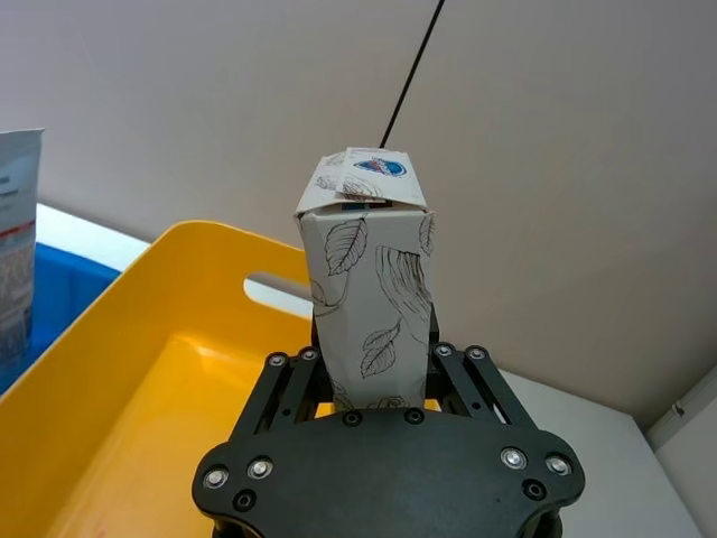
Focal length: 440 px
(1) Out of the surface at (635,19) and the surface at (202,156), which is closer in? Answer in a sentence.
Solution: I'd say the surface at (635,19).
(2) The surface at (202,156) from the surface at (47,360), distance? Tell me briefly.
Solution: About 0.283 m, straight-line.
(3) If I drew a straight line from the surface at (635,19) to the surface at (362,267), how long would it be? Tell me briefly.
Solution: About 0.378 m, straight-line.
